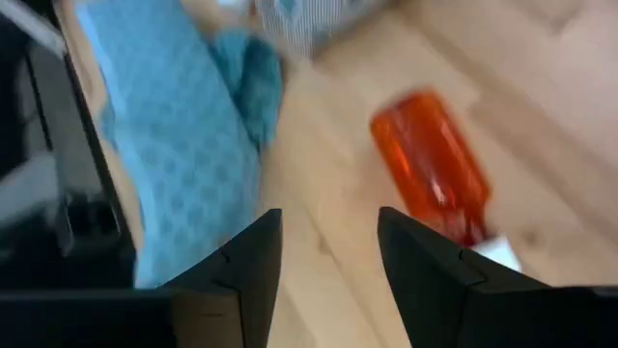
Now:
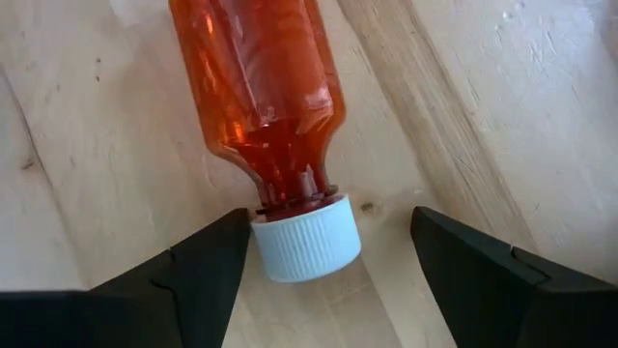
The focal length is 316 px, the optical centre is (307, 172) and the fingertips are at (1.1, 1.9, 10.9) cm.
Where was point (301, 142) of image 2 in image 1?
[466, 209]
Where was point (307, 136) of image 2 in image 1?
[469, 206]
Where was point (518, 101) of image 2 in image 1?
out of view
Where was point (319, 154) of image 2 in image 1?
[480, 214]
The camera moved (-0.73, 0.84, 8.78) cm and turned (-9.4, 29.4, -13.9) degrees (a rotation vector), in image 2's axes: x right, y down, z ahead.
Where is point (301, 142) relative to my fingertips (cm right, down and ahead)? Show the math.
In image 1: (466, 209)
Lens distortion: small
Without the rotation = (466, 209) rotated by (9.4, -29.4, 13.9) degrees = (287, 170)
Disparity in y = 170 - 142 = 28 px
Pixels from centre = 170 - 172 = -2 px
Depth = (focal length × move down - pixels from centre × move ahead) / disparity = (316 × 0.84 - (-2) × 8.78) / 28 = (265.44 - (-17.56)) / 28 = 283 / 28 = 10.1 cm
Right of the camera = (x - centre x) × depth / focal length = (301 - 307) × 10.1 / 316 = -0.2 cm
Down from the camera = (y - centre y) × depth / focal length = (142 - 172) × 10.1 / 316 = -1.0 cm
From the fingertips = (right, down, depth) - fingertips = (-0.2, -1.0, 10.1) - (1.1, 1.9, 10.9) = (-1.3, -2.9, -0.8) cm
Between the fingers? no
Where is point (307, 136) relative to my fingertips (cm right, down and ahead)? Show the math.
In image 1: (469, 206)
Lens distortion: small
Without the rotation = (469, 206) rotated by (9.4, -29.4, 13.9) degrees = (290, 168)
Disparity in y = 168 - 136 = 32 px
Pixels from centre = 168 - 172 = -4 px
Depth = (focal length × move down - pixels from centre × move ahead) / disparity = (316 × 0.84 - (-4) × 8.78) / 32 = (265.44 - (-35.12)) / 32 = 300.56 / 32 = 9.4 cm
Right of the camera = (x - centre x) × depth / focal length = (307 - 307) × 9.4 / 316 = 0.0 cm
Down from the camera = (y - centre y) × depth / focal length = (136 - 172) × 9.4 / 316 = -1.1 cm
From the fingertips = (right, down, depth) - fingertips = (0.0, -1.1, 9.4) - (1.1, 1.9, 10.9) = (-1.1, -3.0, -1.5) cm
Between the fingers? no
